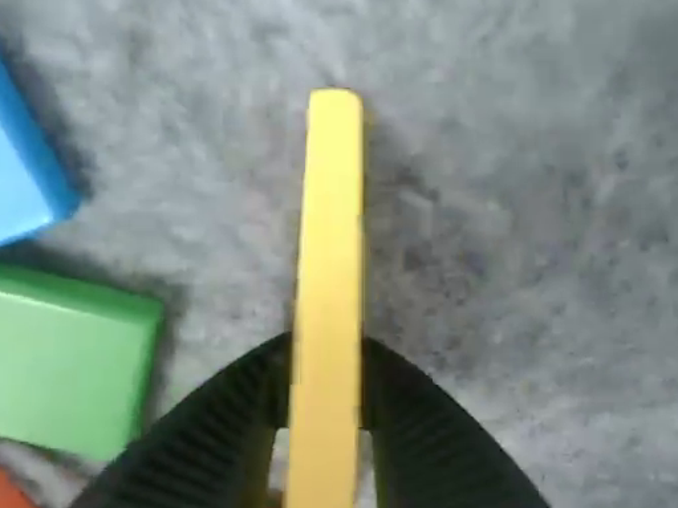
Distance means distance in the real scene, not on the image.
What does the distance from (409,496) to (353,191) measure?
4.6 centimetres

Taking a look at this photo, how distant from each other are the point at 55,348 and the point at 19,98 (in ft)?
0.144

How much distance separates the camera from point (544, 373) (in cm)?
12.2

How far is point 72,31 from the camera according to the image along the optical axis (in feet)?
0.317

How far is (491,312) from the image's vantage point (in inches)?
4.59

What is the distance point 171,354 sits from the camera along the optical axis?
4.78 inches

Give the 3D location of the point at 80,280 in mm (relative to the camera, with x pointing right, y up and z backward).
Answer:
(-48, -5, -113)

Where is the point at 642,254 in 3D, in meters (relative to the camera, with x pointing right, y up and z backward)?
(0.056, 0.000, -0.111)

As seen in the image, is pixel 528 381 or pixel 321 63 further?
pixel 528 381

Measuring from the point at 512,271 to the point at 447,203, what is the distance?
1.9 centimetres

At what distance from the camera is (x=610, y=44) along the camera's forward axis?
0.096 metres

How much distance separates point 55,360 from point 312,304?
0.166 feet

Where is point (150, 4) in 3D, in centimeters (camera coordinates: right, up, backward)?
(-3.0, 3.9, -9.5)

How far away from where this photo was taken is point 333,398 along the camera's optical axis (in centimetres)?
9.7

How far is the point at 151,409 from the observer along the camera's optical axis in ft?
0.417

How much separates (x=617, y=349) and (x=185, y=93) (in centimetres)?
9.4

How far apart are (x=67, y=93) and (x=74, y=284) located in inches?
1.34

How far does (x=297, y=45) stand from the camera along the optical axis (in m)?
0.097

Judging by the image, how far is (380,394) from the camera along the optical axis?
106 mm

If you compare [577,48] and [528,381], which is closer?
[577,48]
